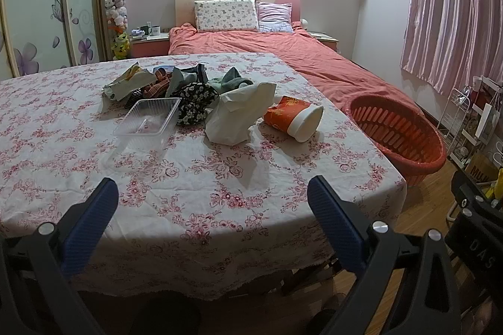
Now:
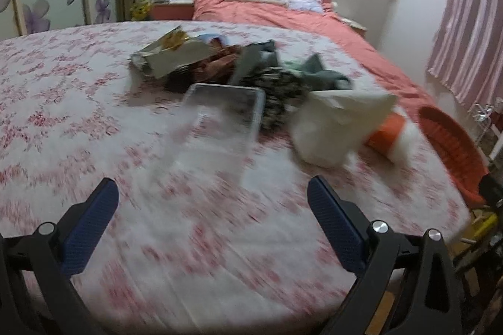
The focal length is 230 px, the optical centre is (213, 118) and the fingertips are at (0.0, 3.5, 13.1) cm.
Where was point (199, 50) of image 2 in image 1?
[145, 78]
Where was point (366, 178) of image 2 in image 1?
[267, 151]
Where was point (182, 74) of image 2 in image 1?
[137, 97]
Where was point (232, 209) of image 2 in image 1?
[155, 170]
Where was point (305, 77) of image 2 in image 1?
[218, 86]
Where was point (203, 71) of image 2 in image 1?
[147, 92]
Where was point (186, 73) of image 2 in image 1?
[139, 95]
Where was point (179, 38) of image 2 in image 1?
[134, 71]
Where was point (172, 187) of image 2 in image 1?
[121, 161]
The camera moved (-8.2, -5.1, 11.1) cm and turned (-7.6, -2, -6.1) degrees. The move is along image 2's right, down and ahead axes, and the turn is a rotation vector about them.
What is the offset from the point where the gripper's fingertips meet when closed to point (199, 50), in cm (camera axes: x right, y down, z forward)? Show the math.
Same point in image 1: (145, 78)
Lens distortion: too large to triangulate
Estimated depth ~ 28.2 cm
Right of the camera ~ -1.8 cm
Down from the camera ~ -8.6 cm
Offset = (right, down, depth) - fingertips = (-1.8, -8.6, 28.2) - (0.0, 3.5, 13.1) = (-1.8, -12.1, 15.1) cm
If I closed now, would that point be between the fingertips? no
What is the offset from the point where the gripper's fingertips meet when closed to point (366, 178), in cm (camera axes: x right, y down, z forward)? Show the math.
Same point in image 1: (267, 151)
Lens distortion: too large to triangulate
Estimated depth ~ 20.9 cm
Right of the camera ~ 17.0 cm
Down from the camera ~ 6.7 cm
Offset = (right, down, depth) - fingertips = (17.0, 6.7, 20.9) - (0.0, 3.5, 13.1) = (17.0, 3.2, 7.8) cm
If I closed now, would that point be between the fingertips? no
